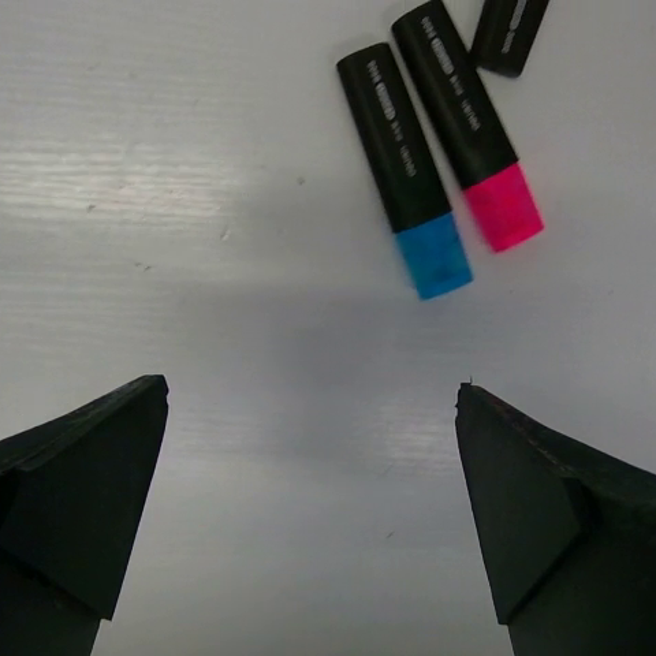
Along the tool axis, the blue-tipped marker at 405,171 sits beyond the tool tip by 10.7 cm.
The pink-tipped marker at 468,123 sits 13.7 cm from the gripper's fingertips.
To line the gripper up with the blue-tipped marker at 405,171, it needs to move 3.6 cm to the right.
